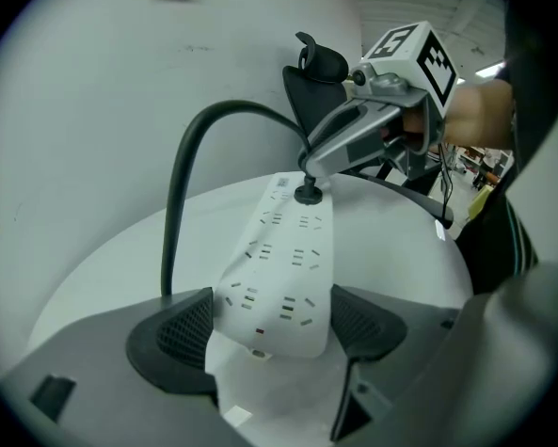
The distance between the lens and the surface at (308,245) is 5.7 inches.
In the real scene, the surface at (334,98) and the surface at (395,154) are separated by 24.5 inches, point to point.
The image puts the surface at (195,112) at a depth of 10.2 inches.
